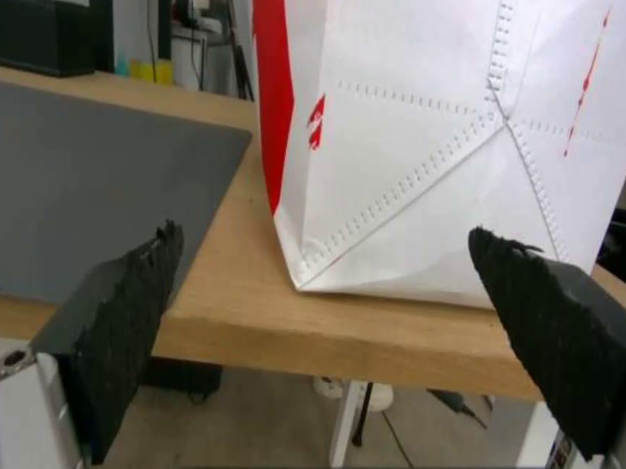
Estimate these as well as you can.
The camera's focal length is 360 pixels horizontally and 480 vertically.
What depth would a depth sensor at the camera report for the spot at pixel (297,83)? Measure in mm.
roughly 202 millimeters
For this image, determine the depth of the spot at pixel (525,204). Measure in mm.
roughly 206 millimeters
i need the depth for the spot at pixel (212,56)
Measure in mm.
roughly 2005 millimeters
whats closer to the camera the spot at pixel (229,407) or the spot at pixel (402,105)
the spot at pixel (402,105)
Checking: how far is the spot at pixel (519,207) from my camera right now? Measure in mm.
roughly 206 millimeters
